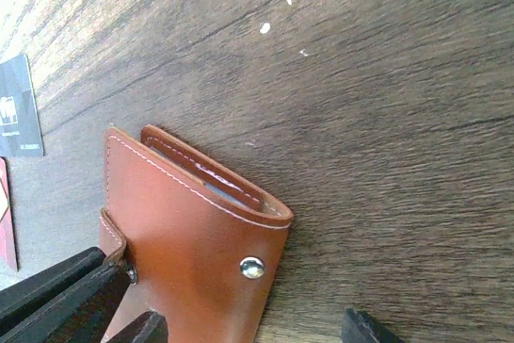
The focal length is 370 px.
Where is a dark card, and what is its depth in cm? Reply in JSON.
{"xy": [11, 125], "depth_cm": 21.9}
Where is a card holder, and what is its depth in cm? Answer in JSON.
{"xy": [201, 234], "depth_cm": 10.6}
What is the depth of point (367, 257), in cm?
9.1
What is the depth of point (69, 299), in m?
0.12
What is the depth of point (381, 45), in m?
0.08
